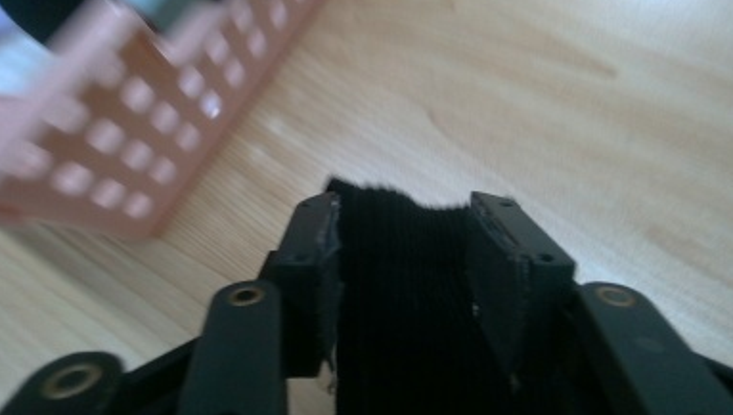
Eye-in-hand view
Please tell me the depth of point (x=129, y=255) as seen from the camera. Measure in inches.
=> 6.6 in
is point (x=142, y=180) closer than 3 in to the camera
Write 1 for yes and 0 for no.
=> 0
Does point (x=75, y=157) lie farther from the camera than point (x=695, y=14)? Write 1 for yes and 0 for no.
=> 0
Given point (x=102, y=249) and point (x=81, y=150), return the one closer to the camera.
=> point (x=81, y=150)
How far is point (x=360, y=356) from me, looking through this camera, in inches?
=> 5.5 in
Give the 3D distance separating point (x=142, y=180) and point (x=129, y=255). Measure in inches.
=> 1.7 in
